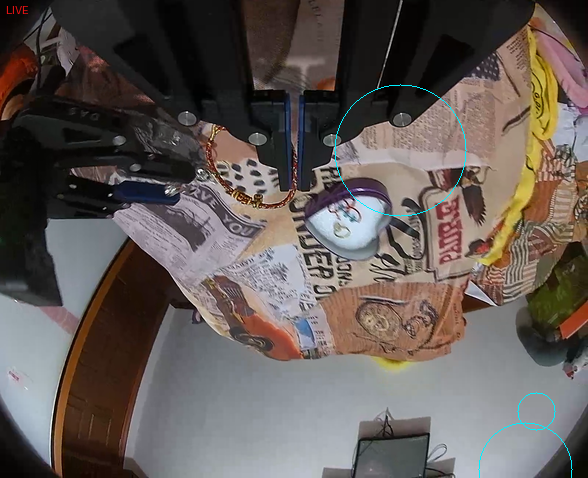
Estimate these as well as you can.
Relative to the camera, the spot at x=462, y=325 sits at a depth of forty-two centimetres.
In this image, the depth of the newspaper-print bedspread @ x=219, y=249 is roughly thirty-one centimetres.
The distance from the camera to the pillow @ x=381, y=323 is fifty-two centimetres.
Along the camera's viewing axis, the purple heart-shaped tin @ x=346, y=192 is twenty-three centimetres out.
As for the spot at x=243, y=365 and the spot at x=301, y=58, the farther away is the spot at x=243, y=365.
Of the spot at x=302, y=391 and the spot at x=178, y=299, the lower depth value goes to the spot at x=302, y=391.
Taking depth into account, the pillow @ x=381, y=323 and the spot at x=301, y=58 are fifty-seven centimetres apart.
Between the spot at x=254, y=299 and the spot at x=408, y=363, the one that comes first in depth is the spot at x=254, y=299.
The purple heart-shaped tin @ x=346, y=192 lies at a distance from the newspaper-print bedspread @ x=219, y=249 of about nineteen centimetres.
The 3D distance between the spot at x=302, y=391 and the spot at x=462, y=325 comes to one hundred thirteen centimetres.
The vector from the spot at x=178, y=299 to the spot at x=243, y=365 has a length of one hundred eight centimetres.
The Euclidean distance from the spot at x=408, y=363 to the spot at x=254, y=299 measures one hundred fifteen centimetres.
